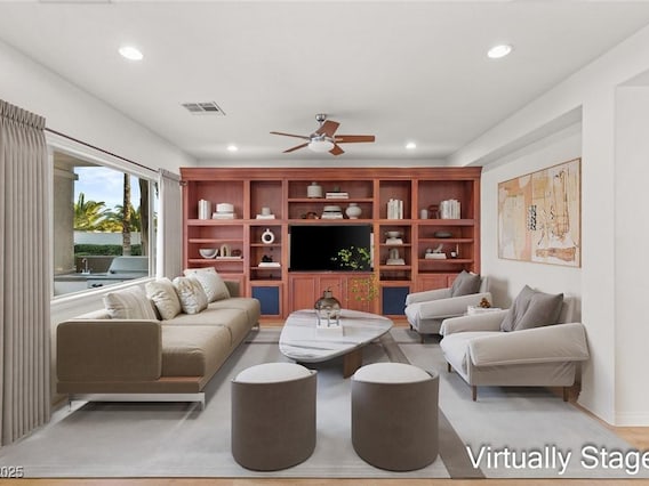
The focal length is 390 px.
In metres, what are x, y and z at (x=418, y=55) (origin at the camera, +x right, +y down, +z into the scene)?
(0.69, -1.39, 2.85)

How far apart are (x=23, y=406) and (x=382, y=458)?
238cm

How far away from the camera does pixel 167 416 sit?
9.35ft

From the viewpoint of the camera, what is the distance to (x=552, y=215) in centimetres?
386

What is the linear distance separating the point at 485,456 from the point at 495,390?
1.10 metres

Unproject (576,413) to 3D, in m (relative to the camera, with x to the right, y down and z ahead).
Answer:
(1.90, 1.29, 2.91)

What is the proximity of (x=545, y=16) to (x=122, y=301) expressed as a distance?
3.62 metres

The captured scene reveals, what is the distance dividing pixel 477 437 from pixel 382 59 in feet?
9.04

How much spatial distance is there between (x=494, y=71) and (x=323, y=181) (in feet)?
12.2

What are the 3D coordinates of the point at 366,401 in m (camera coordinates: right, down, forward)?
(0.24, 0.92, 2.25)

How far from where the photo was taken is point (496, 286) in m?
5.29

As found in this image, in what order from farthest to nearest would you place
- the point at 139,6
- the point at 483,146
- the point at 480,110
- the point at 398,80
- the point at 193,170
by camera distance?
the point at 193,170, the point at 483,146, the point at 480,110, the point at 398,80, the point at 139,6

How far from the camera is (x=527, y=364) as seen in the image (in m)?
3.02

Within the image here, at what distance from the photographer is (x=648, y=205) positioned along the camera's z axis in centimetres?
270

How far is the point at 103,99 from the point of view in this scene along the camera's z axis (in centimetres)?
379

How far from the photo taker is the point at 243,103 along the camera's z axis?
383 cm

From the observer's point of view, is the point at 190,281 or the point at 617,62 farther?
the point at 190,281

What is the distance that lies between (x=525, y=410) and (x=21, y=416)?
3.57 meters

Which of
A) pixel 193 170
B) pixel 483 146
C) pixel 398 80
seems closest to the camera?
pixel 398 80

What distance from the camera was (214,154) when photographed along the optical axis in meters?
6.22

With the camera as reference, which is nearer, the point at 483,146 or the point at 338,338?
the point at 338,338

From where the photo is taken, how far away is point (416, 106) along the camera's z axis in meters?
3.96

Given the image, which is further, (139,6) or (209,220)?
(209,220)
